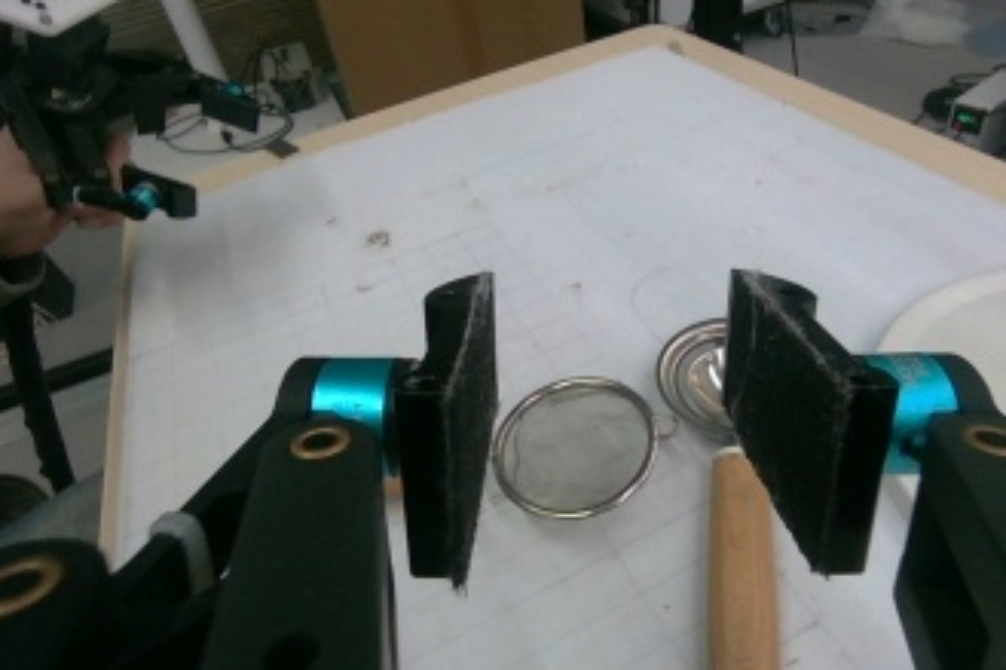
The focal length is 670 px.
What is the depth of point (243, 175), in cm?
58.1
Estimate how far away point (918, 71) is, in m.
2.003
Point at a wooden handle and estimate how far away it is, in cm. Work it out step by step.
Pixel: (744, 579)
Edges: (710, 558), (772, 558)
Apparent size = 772 - 710 = 62 px
Actual size ~ 2.1 cm
Distance from the camera = focal length * actual size / apparent size = 670 * 2.1 / 62 = 22.7 cm
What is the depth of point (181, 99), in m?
0.440
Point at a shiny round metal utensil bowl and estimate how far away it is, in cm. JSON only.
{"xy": [689, 362], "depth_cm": 31.3}
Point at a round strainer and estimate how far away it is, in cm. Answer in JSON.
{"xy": [573, 454], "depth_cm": 29.7}
